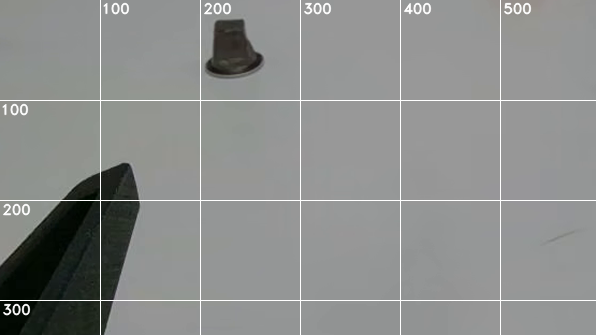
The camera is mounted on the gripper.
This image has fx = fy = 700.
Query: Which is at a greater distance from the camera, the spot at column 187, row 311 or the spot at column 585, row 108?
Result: The spot at column 585, row 108
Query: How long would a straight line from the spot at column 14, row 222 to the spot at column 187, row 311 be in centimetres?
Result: 11.1 centimeters
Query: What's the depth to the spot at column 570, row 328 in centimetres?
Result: 23.7 centimeters
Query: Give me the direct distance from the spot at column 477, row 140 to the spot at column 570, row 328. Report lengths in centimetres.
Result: 12.9 centimeters
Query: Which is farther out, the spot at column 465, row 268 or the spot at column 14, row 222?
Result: The spot at column 14, row 222
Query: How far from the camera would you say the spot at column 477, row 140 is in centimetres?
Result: 34.5 centimeters
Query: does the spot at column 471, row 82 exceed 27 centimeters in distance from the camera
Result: Yes
